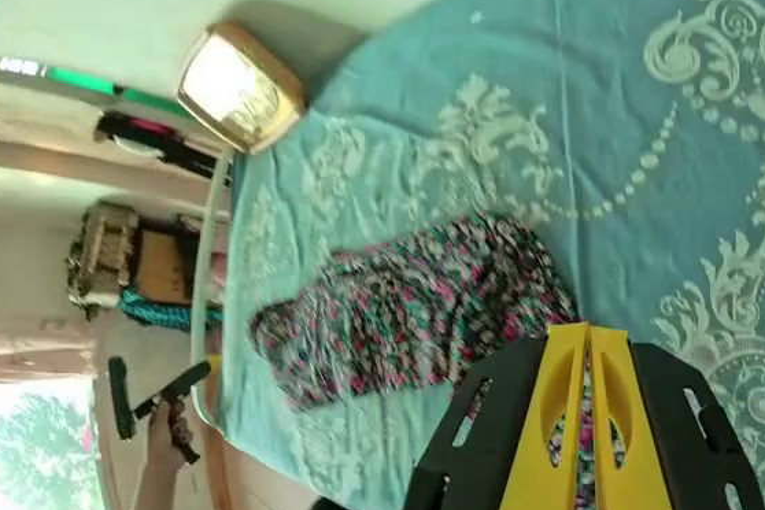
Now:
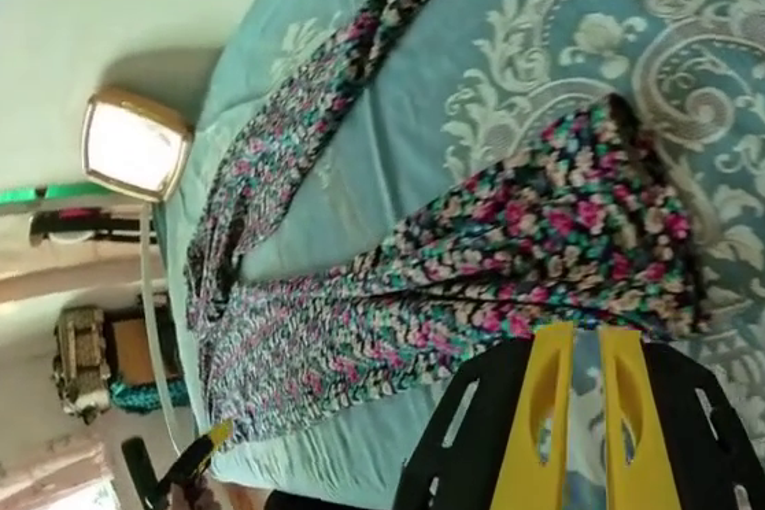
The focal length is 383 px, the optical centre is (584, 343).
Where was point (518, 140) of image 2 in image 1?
[717, 367]
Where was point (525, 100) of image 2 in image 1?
[731, 338]
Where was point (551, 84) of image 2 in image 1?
[754, 336]
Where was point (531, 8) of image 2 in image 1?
[757, 260]
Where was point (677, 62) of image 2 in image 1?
out of view
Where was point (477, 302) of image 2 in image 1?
hidden
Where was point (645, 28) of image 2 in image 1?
out of view
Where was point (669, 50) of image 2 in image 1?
out of view
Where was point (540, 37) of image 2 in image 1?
[758, 291]
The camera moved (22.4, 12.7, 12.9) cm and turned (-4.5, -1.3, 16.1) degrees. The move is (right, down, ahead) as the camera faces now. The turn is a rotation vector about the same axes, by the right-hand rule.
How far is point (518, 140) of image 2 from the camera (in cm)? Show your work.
Same point in image 1: (717, 367)
Lens distortion: too large to triangulate
Depth ≈ 30.9 cm
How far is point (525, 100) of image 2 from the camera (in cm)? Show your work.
Same point in image 1: (731, 338)
Lens distortion: too large to triangulate
Depth ≈ 30.0 cm
